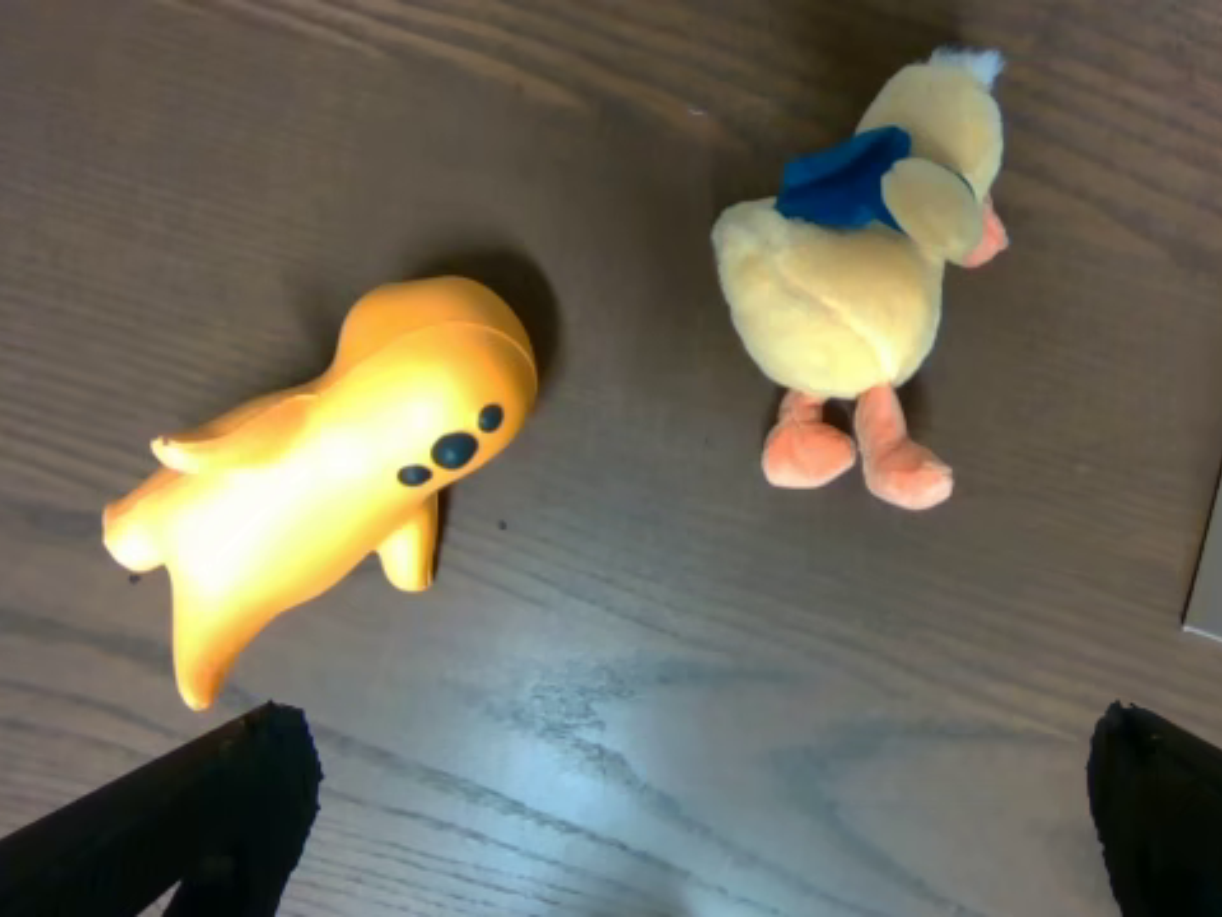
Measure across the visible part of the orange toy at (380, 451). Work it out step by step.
Physical size ~ 12.8 cm
Edges: (174, 594), (531, 349)
Size in the image = sqrt((531 - 174)**2 + (594 - 349)**2) = 433 px
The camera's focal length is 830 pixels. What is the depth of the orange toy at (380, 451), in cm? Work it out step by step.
Depth = focal length * physical size / size in the image = 830 * 12.8 / 433 = 24.5 cm
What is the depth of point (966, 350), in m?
0.304
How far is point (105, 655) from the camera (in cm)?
30.1
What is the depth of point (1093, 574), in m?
0.305
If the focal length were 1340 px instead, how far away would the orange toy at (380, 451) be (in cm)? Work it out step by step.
Depth = focal length * physical size / size in the image = 1340 * 12.8 / 433 = 39.6 cm
